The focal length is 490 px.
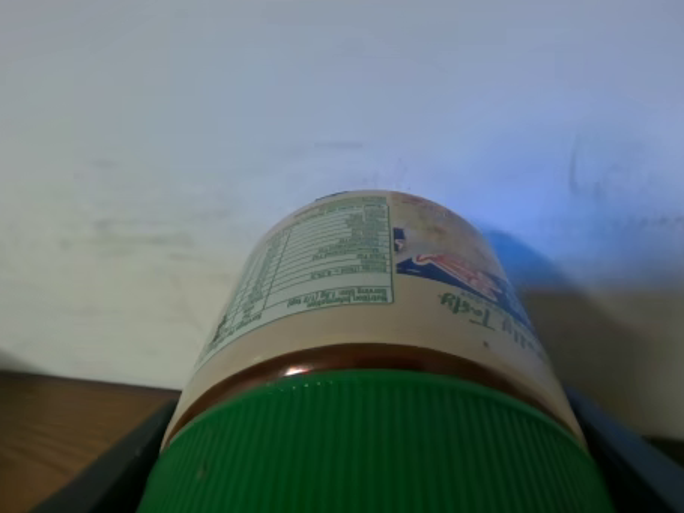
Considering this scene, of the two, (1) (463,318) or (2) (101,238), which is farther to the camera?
(2) (101,238)

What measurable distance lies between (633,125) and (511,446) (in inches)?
4.77

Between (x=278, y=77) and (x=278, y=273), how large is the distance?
9.4 cm

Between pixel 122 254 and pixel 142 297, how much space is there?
3.5cm

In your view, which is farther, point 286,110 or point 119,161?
point 119,161

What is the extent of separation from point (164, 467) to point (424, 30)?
12.7 cm

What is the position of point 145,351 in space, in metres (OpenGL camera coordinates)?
(-0.131, -0.063, -0.327)

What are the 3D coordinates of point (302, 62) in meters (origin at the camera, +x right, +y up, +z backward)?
(-0.012, 0.061, -0.154)

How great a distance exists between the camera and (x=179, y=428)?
0.074m

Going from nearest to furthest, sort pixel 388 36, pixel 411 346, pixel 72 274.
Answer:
1. pixel 411 346
2. pixel 388 36
3. pixel 72 274

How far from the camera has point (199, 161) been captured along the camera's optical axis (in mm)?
194

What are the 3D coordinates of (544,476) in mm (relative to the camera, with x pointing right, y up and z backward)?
(25, -27, -58)

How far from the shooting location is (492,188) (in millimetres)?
168

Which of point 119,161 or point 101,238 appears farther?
point 101,238

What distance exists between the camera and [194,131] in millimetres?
184

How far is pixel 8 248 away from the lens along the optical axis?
0.277 metres

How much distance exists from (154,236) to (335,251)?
17.2 cm

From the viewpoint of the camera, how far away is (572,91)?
0.453ft

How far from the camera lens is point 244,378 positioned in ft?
0.233

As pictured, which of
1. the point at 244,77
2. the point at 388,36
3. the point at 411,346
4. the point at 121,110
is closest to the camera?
the point at 411,346

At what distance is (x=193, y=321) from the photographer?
28.4 cm

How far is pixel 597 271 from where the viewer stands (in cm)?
18.1

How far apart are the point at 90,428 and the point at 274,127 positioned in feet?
0.948
